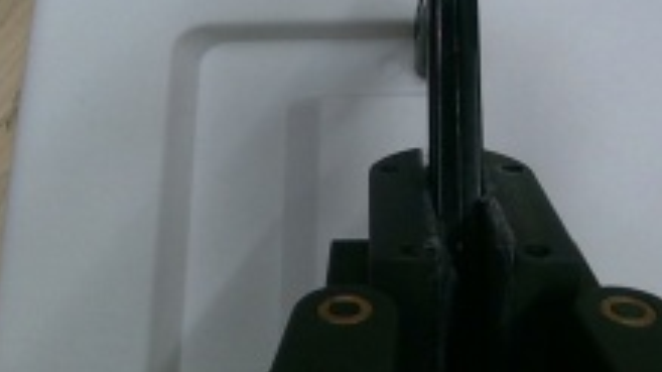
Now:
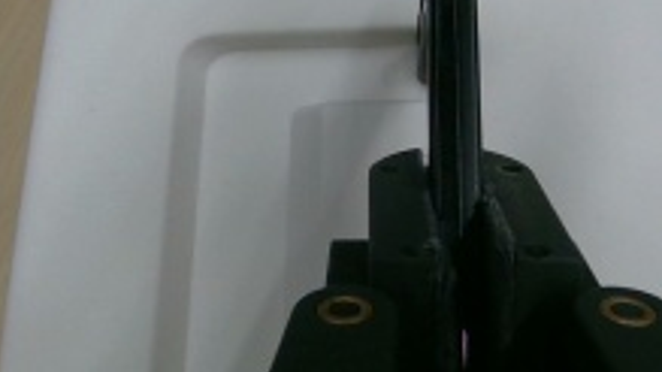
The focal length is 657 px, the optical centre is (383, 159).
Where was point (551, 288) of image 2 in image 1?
on the gripper
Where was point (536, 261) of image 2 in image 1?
on the gripper
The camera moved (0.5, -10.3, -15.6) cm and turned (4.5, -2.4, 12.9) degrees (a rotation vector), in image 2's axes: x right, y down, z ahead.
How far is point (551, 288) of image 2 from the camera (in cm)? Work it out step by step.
Same point in image 1: it moves with the camera, so can't triangulate
Depth ≈ 7.2 cm
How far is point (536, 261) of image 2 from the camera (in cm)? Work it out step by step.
Same point in image 1: it moves with the camera, so can't triangulate
Depth ≈ 7.2 cm
